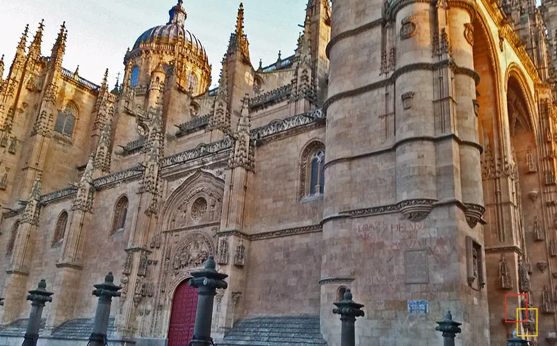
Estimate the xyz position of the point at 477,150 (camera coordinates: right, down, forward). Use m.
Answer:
(6.03, -0.67, 15.27)

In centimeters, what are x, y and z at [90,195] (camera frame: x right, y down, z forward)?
(-1073, 126, 2883)

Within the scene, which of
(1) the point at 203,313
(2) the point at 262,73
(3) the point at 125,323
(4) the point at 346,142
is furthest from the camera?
(2) the point at 262,73

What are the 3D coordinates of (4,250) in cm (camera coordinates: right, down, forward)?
(-1832, 521, 3381)

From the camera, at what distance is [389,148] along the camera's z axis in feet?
51.8

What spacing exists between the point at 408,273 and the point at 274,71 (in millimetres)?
20282

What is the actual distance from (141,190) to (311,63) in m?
10.3

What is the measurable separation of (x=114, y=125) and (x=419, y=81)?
2515 cm

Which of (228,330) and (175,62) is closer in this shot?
(228,330)

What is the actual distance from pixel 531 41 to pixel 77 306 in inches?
1066

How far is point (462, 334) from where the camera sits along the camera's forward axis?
42.1 feet

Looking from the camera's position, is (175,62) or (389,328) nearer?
(389,328)

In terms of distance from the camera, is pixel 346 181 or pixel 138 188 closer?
pixel 346 181

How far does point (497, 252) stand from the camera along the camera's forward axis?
1784 cm

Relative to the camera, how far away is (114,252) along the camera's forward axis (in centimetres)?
2562

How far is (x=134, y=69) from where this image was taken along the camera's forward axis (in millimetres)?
48031

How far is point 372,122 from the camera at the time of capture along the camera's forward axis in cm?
1661

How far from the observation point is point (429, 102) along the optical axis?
50.5 ft

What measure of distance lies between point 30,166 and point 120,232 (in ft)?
44.9

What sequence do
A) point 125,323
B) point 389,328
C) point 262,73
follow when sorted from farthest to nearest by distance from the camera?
point 262,73, point 125,323, point 389,328

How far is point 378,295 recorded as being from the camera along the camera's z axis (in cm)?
1451

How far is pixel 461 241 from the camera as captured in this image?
13680 mm

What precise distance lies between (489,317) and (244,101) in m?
12.8
